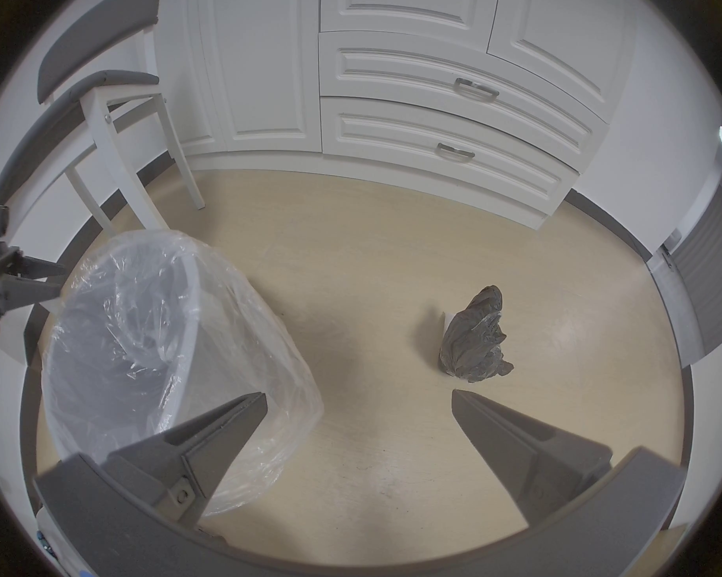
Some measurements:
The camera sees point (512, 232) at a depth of 57 centimetres.
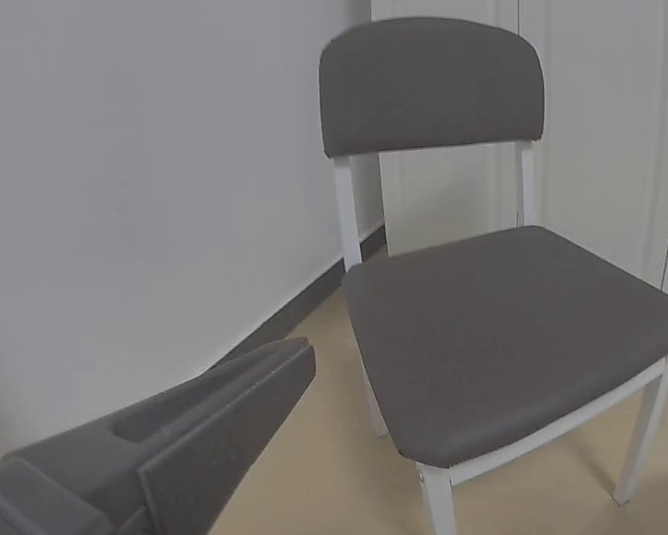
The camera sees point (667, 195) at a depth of 69 centimetres.
